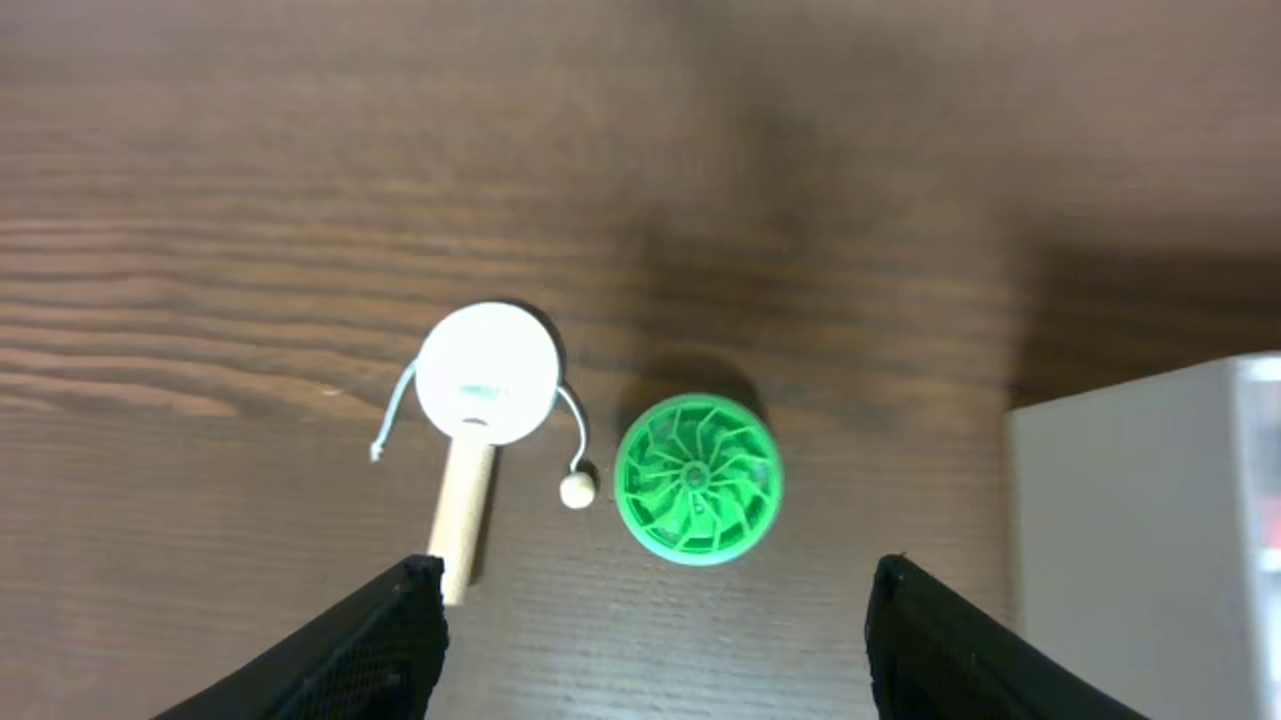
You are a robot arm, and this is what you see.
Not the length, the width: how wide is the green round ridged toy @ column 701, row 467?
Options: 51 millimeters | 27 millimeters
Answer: 51 millimeters
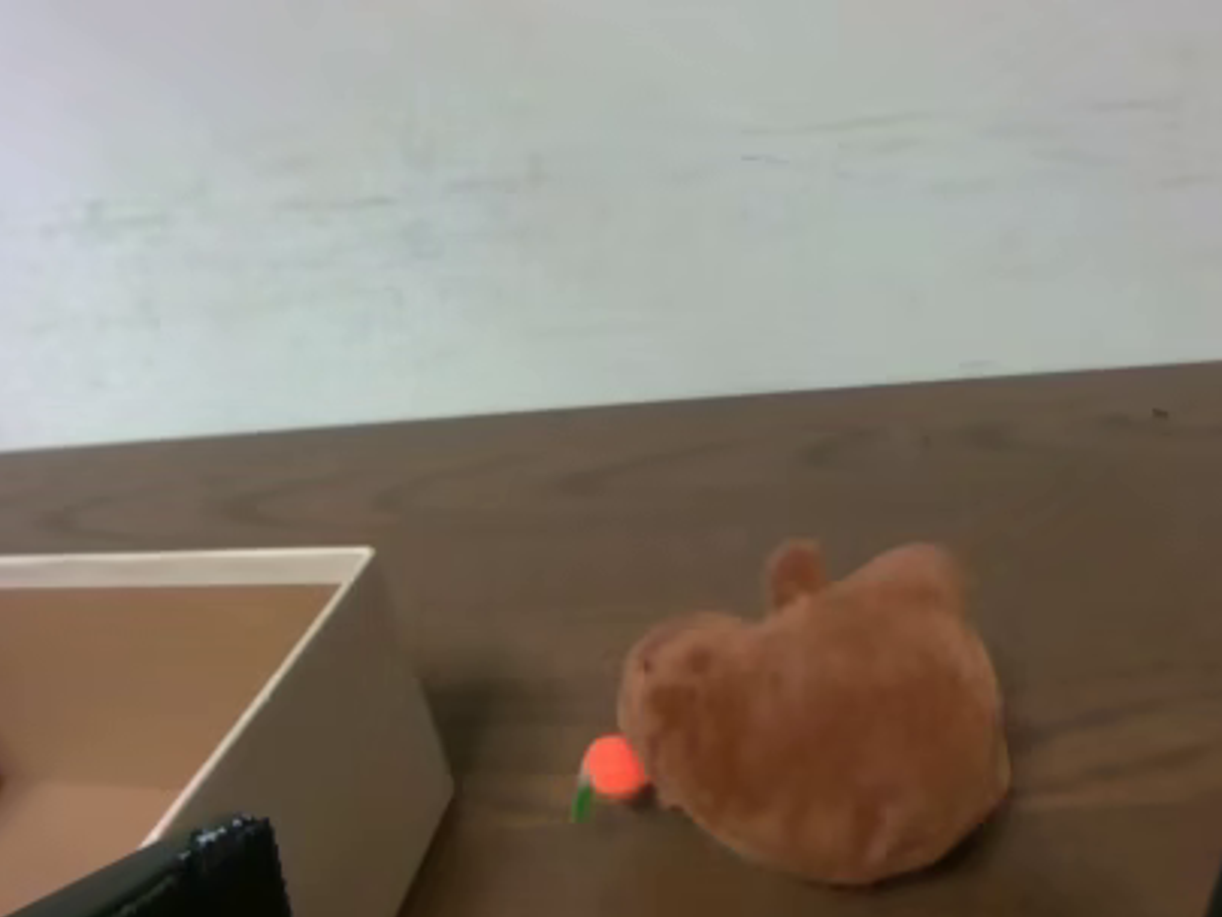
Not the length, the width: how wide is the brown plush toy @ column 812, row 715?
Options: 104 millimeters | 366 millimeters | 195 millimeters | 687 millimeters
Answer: 104 millimeters
